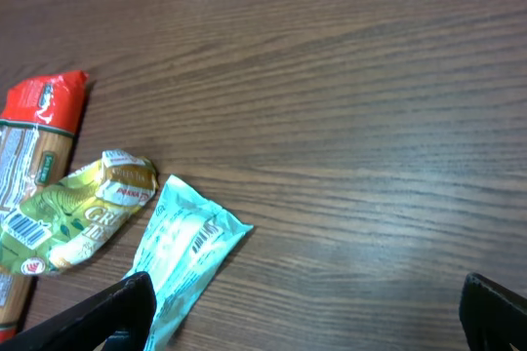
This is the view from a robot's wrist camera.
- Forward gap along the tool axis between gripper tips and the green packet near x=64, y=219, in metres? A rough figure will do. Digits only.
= 0.14
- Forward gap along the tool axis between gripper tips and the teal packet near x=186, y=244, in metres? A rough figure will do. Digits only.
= 0.12
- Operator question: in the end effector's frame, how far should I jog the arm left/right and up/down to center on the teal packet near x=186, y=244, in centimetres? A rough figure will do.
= 9 left / 7 down
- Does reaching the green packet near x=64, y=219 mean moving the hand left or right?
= left
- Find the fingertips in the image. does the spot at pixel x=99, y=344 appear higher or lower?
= lower
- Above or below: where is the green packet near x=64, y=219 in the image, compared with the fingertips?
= above
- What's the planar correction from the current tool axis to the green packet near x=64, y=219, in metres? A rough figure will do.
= 0.19 left / 0.07 down
